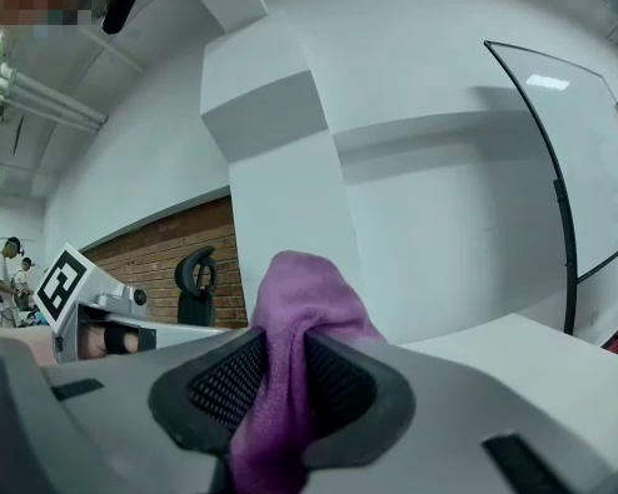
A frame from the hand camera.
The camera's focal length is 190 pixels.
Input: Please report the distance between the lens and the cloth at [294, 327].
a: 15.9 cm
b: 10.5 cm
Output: b
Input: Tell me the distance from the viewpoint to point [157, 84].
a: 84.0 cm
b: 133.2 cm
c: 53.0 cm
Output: a
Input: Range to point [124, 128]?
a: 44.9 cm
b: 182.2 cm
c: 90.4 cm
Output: c
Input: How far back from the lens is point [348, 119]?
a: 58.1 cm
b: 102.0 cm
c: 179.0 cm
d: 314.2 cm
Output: a
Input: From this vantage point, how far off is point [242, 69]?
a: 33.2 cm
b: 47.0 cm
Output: b
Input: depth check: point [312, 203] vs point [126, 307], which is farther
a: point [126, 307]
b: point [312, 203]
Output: b
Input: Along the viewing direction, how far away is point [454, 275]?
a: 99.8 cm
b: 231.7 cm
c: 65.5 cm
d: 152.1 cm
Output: c
